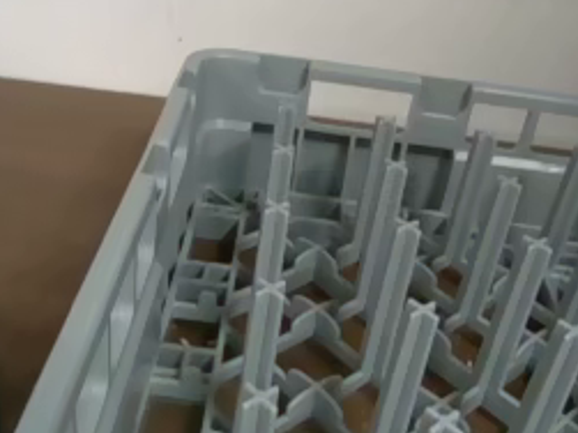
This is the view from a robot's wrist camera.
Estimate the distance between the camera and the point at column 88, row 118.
0.564 meters

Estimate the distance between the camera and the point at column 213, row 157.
0.454 meters

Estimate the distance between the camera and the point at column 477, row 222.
0.456 meters

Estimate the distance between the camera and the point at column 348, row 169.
0.460 meters

